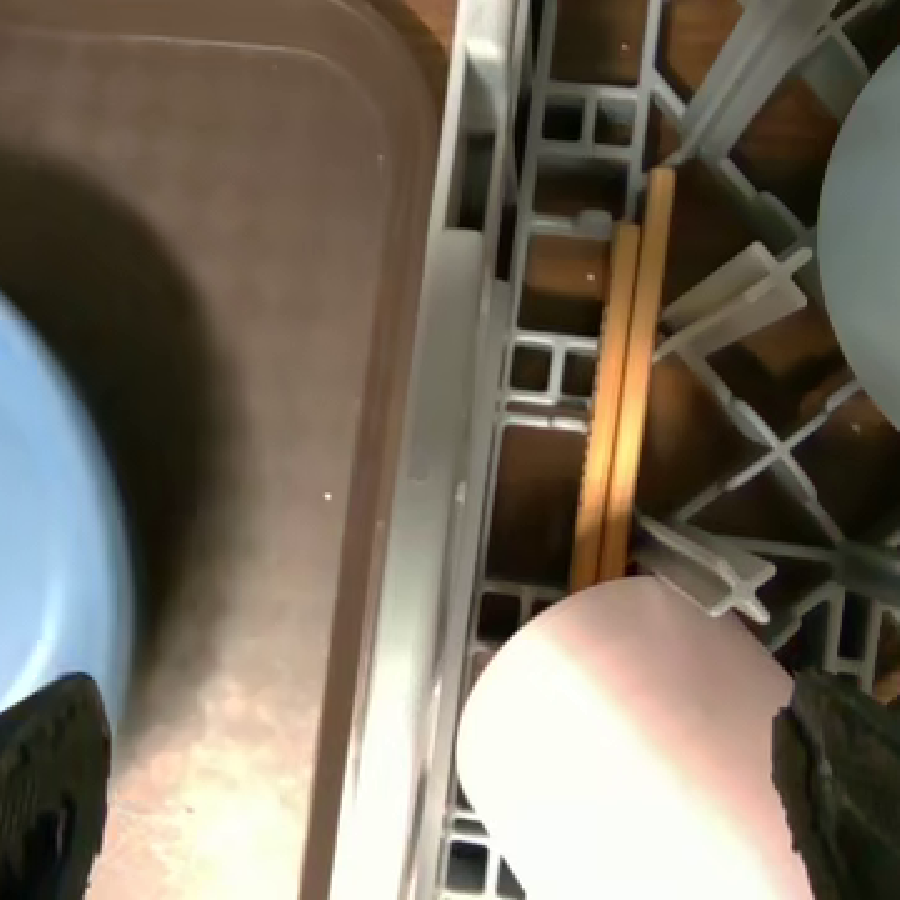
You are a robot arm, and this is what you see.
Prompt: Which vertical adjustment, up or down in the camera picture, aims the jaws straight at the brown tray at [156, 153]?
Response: The gripper should go up.

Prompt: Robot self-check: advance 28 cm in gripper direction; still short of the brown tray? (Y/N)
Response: N

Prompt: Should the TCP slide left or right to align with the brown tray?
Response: Going by the photo, left.

